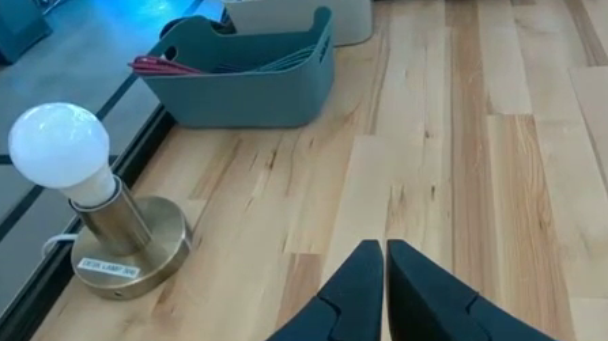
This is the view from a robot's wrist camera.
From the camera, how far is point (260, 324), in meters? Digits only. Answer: 0.331
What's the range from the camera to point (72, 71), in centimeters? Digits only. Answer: 281.7
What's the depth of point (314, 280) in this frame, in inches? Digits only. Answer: 13.6
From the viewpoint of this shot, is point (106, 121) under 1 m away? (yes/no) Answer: no
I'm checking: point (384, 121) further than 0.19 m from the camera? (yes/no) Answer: yes
